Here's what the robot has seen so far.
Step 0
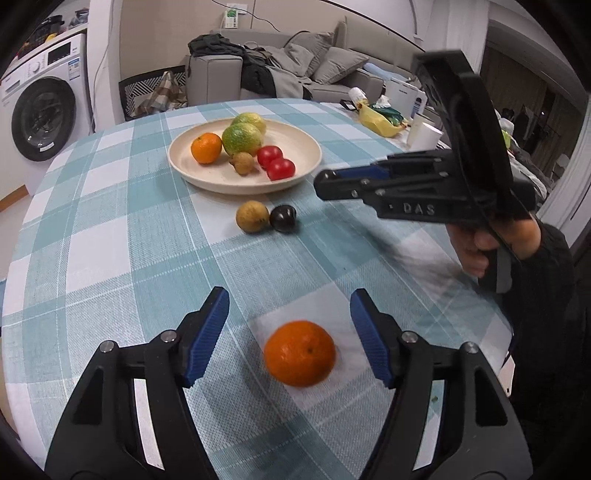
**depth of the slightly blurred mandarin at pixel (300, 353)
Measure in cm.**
Approx. 12.3 centimeters.

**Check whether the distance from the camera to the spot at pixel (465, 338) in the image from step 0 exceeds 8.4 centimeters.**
Yes.

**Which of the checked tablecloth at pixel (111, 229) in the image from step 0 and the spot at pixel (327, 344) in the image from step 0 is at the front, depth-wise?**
The spot at pixel (327, 344) in the image from step 0.

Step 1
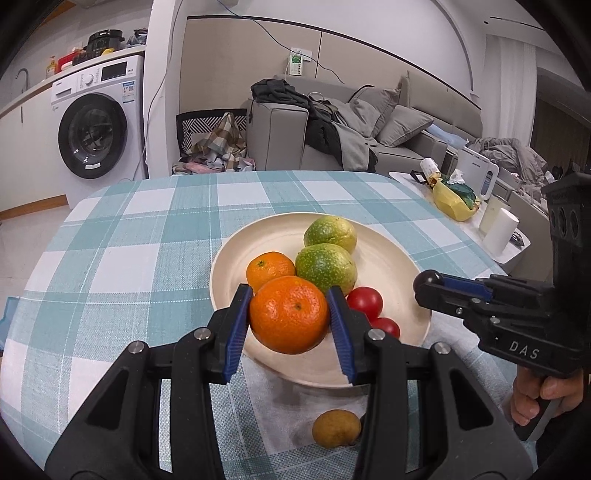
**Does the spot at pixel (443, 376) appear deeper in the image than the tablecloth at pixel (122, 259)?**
No.

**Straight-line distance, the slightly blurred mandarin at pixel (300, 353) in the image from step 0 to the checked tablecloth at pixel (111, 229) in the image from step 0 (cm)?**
Approx. 24.7 centimeters.

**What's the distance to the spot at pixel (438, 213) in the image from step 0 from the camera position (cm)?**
Approx. 13.4 centimeters.

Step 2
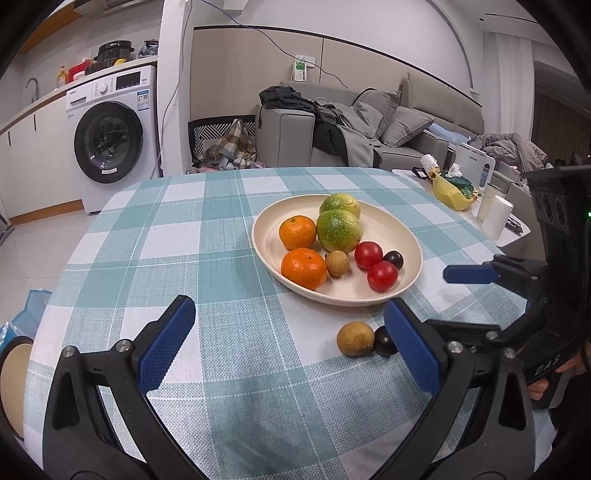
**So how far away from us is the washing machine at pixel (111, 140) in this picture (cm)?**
Approx. 104.4 centimeters.

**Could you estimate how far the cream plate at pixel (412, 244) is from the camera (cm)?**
Approx. 28.7 centimeters.

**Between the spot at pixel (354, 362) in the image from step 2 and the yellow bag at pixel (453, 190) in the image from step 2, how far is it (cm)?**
Approx. 82.5 centimeters.

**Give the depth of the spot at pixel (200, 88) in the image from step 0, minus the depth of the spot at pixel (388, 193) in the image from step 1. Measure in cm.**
63.1 centimeters.

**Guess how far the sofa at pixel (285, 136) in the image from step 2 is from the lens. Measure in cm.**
Approx. 121.4 centimeters.

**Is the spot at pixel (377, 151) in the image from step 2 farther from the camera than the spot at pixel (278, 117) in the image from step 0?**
Yes.

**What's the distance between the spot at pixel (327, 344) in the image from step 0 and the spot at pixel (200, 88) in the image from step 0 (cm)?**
Approx. 149.1 centimeters.

